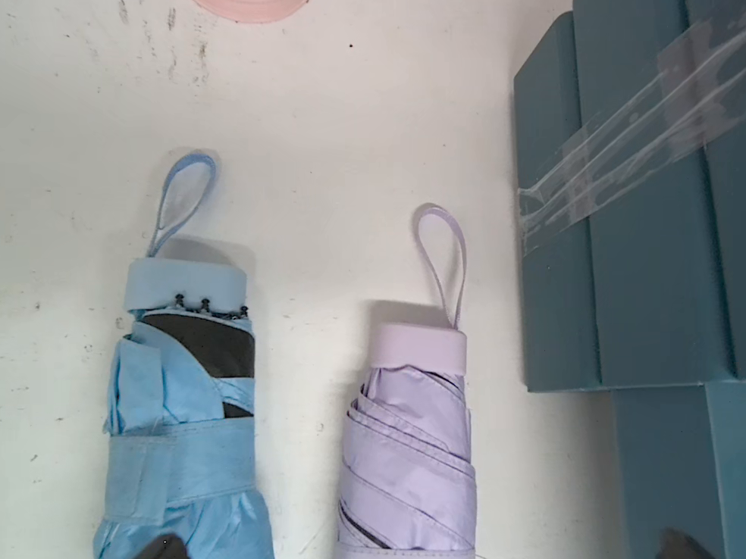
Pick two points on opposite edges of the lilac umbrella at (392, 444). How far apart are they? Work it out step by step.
Physical size ≈ 6.8 cm
Endpoints: (341, 441), (471, 449)
Size in the image = √((471 - 341)² + (449 - 441)²) = 130 px
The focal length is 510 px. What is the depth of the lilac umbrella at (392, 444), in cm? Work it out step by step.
Depth = focal length · physical size / size in the image = 510 · 6.8 / 130 = 26.7 cm
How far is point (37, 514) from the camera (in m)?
0.236
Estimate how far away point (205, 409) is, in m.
0.228
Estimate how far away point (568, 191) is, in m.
0.279
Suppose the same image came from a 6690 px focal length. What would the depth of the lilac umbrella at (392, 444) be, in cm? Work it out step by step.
Depth = focal length · physical size / size in the image = 6690 · 6.8 / 130 = 349.9 cm
